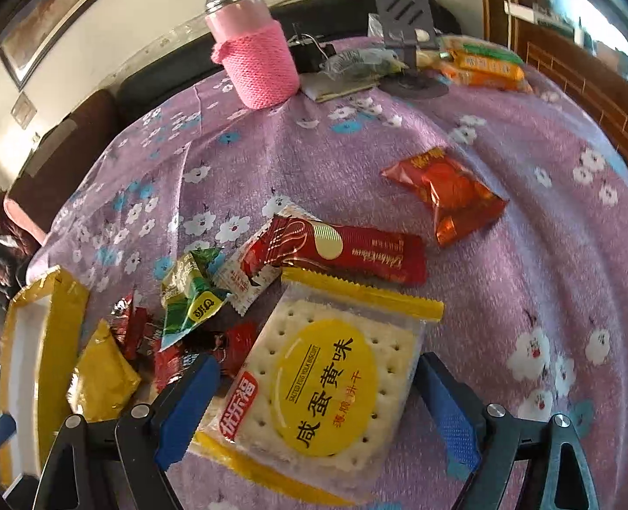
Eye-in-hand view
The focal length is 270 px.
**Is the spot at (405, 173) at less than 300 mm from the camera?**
yep

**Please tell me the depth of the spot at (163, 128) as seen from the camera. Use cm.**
The depth is 37.5 cm.

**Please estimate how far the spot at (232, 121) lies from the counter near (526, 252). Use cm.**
Somewhere around 31.4 cm.

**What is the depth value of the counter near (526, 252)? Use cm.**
11.1 cm, roughly.

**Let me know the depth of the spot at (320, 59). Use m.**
Close to 0.298 m.

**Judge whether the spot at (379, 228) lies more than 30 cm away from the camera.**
nope

